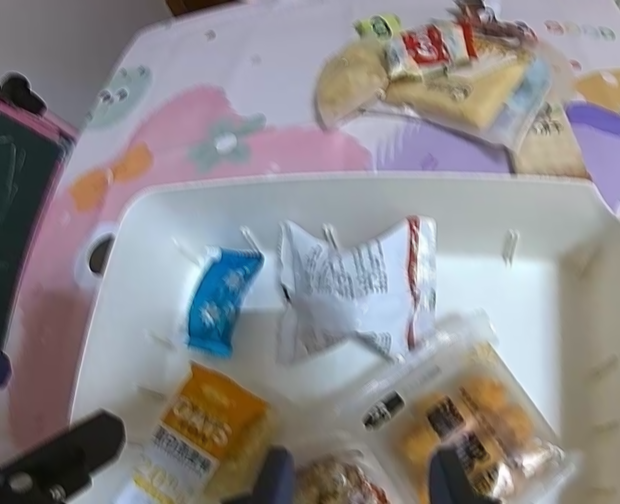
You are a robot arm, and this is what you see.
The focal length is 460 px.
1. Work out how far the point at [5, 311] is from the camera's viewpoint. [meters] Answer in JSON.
{"value_m": 0.588}
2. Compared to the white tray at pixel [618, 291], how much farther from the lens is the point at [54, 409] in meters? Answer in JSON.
{"value_m": 0.124}
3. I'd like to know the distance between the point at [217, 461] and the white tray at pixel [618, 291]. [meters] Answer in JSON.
{"value_m": 0.247}
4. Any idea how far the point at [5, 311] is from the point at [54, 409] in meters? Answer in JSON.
{"value_m": 0.357}
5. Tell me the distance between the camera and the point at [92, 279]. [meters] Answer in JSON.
{"value_m": 0.388}
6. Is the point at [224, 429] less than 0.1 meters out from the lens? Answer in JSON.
{"value": false}
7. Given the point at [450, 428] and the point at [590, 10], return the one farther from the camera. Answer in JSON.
{"value": "point at [590, 10]"}
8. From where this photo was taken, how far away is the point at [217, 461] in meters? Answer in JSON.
{"value_m": 0.226}
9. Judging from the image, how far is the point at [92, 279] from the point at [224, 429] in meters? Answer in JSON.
{"value_m": 0.231}
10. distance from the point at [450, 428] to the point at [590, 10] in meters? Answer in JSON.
{"value_m": 0.510}
